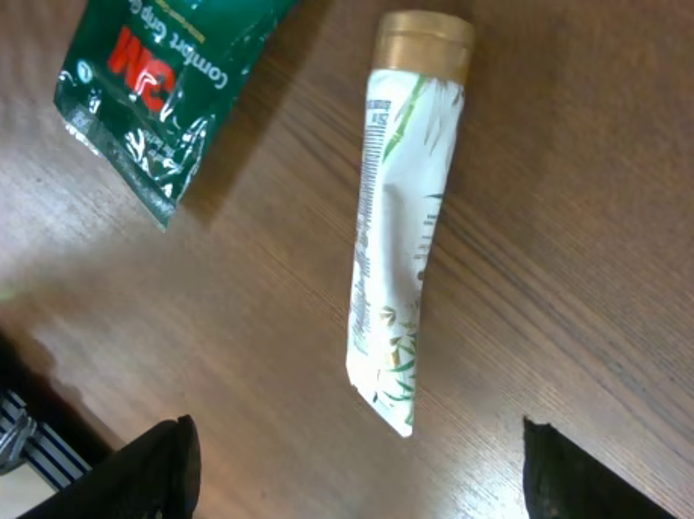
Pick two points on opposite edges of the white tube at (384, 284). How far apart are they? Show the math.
Real size ≈ 17.1 cm
Edge pixels: (367, 400), (418, 72)
Size in the image = √((418 − 367)² + (400 − 72)²) = 332 px
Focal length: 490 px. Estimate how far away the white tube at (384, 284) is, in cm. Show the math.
Depth = focal length × real size / size in the image = 490 × 17.1 / 332 = 25.2 cm
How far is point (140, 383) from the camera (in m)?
0.397
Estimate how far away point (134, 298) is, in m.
0.379
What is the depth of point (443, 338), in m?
0.298
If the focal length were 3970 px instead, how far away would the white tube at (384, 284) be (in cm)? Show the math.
Depth = focal length × real size / size in the image = 3970 × 17.1 / 332 = 204.5 cm
